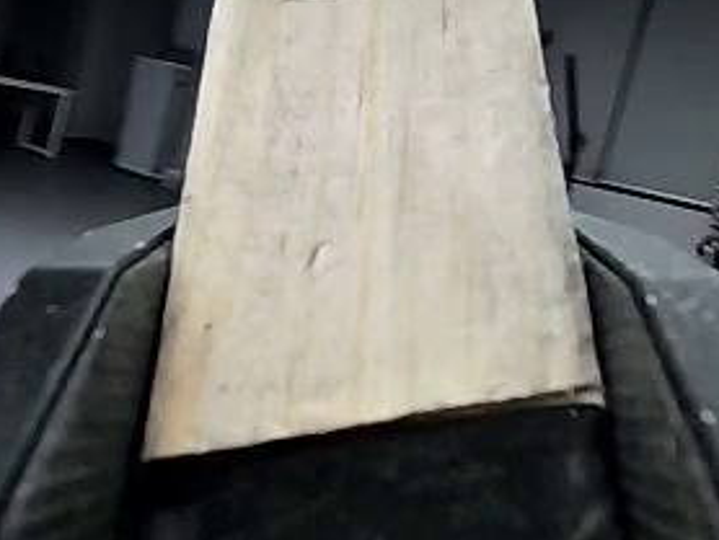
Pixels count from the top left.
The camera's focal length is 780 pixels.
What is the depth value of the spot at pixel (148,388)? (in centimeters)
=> Somewhere near 8 cm.
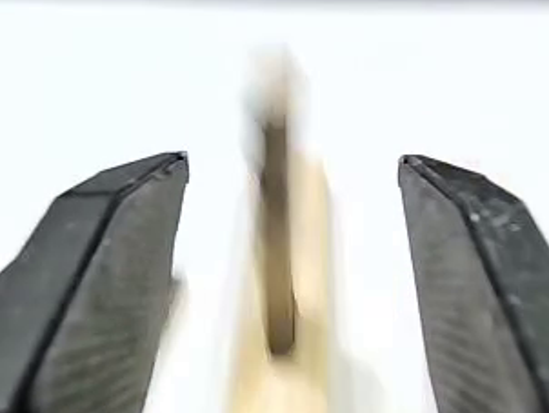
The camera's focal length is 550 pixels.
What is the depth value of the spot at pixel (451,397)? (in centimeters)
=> Somewhere near 7 cm.
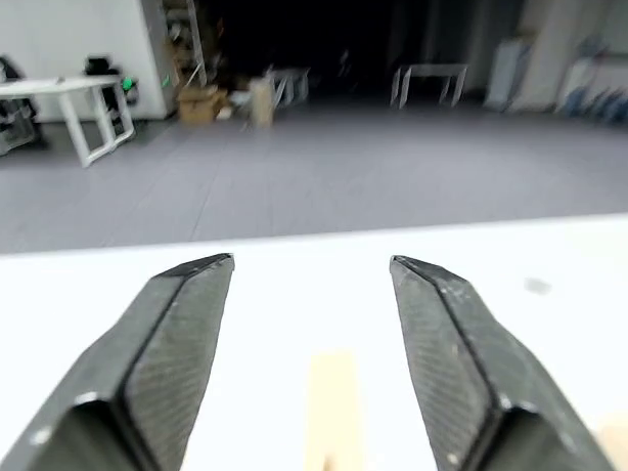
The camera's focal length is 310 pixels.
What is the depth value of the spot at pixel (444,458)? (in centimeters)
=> Somewhere near 6 cm.
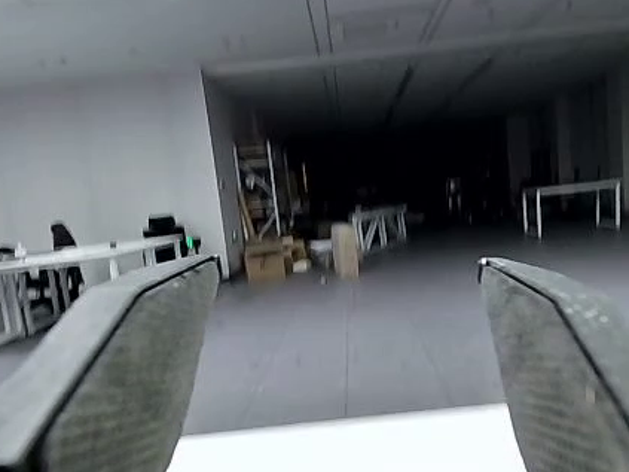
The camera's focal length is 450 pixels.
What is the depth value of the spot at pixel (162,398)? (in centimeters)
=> Somewhere near 8 cm.
